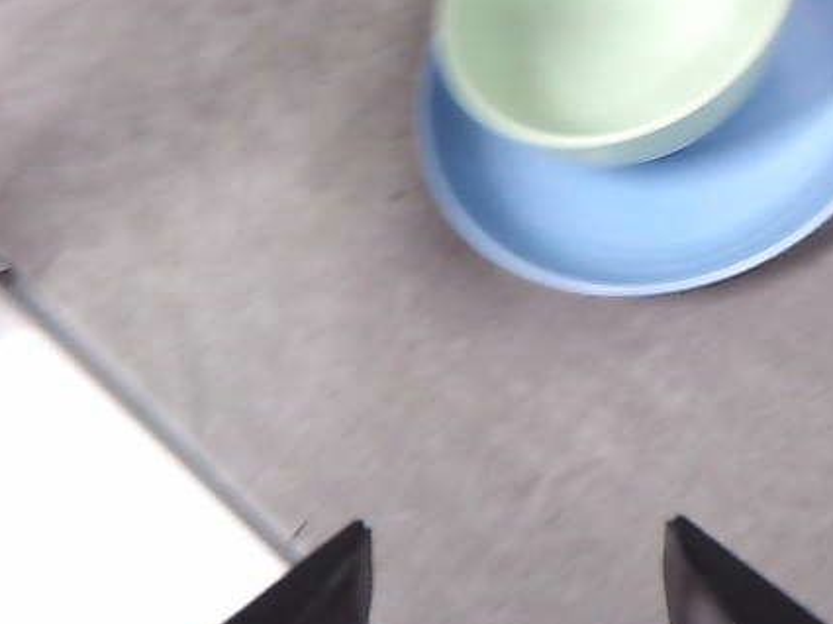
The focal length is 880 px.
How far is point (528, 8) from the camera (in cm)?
39.4
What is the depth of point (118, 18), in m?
0.52
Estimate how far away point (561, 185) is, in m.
0.38
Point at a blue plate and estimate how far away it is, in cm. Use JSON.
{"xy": [704, 212], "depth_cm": 35.3}
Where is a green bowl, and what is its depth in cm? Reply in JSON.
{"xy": [612, 0], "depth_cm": 39.1}
